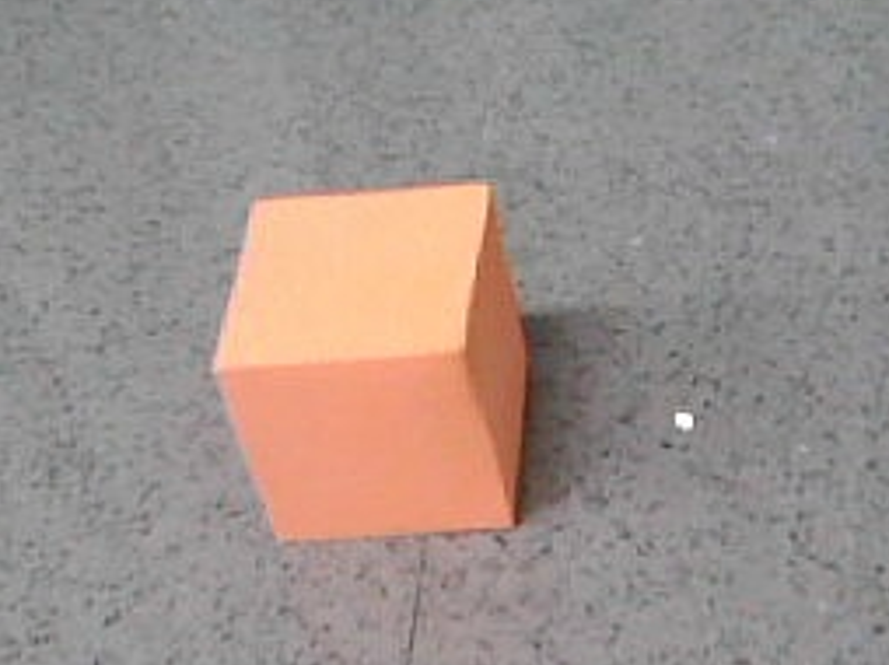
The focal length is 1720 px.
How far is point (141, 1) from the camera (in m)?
0.630
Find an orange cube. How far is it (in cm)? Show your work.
Pixel: (369, 365)
Edges: (359, 194), (383, 533)
Size in pixels = √((383 - 359)² + (533 - 194)²) = 340 px
Physical size ≈ 8.4 cm
Distance from the camera = focal length · physical size / size in pixels = 1720 · 8.4 / 340 = 42.5 cm
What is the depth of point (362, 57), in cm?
58.5
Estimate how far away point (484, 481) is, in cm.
41.4
